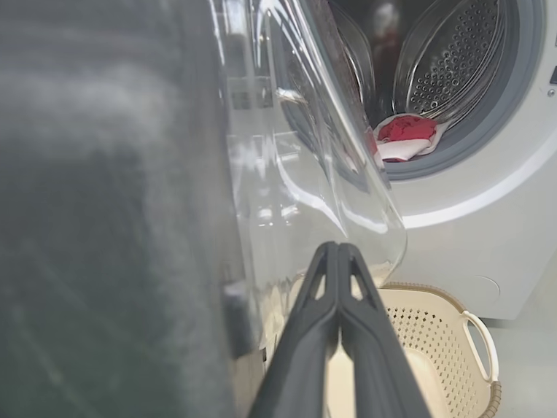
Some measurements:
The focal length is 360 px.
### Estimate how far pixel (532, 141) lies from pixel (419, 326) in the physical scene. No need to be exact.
0.33 metres

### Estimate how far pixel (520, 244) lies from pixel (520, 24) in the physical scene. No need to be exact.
0.31 metres

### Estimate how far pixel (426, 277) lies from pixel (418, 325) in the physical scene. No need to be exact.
0.08 metres

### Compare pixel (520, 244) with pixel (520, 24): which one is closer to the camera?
Pixel (520, 24) is nearer.

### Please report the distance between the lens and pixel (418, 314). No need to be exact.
Roughly 0.55 metres from the viewpoint.

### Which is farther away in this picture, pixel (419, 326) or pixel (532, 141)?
I think pixel (419, 326).

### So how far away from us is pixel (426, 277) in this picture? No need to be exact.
It's about 0.56 metres away.

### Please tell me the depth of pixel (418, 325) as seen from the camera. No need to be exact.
I'd estimate 0.56 metres.

